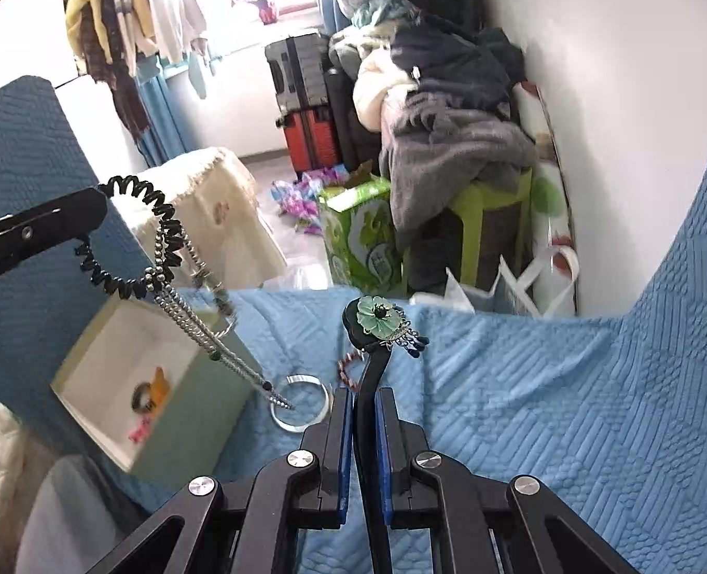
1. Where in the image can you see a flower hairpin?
x=378, y=322
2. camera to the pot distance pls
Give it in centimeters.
The camera can't see the pot from here.
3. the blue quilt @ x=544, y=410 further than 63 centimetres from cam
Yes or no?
No.
